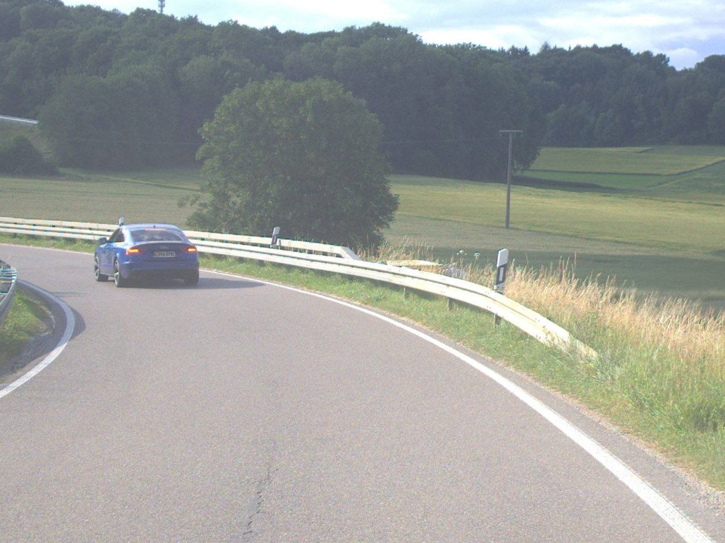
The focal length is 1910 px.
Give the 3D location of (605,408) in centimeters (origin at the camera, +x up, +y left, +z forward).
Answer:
(-115, -204, 1606)

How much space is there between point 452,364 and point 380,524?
11112mm

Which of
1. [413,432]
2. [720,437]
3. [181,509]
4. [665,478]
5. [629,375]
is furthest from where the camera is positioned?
[629,375]

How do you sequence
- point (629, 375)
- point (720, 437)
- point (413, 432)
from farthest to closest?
point (629, 375) > point (413, 432) > point (720, 437)

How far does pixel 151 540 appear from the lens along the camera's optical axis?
9.57 meters

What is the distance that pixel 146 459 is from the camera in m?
13.0

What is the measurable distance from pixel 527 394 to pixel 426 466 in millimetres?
5231

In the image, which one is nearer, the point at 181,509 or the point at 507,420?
the point at 181,509

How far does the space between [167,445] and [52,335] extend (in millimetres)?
13388

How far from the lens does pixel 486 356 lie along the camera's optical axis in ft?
72.9

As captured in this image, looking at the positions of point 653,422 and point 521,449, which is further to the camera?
point 653,422

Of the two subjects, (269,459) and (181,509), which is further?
(269,459)

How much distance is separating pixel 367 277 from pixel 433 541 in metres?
30.2

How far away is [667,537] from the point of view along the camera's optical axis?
30.9 ft

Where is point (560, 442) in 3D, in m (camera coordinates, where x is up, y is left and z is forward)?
(-1.22, -1.41, 13.60)

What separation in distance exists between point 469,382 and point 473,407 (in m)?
2.28

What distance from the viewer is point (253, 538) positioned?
9584 mm

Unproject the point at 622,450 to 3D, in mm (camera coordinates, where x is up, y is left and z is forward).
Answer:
(-1226, -1792, 13171)

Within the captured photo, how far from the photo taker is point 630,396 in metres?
16.1

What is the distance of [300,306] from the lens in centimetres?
3326

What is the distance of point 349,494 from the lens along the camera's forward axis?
11.1 m

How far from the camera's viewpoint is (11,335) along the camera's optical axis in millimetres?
24965

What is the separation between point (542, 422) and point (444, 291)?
18327 mm
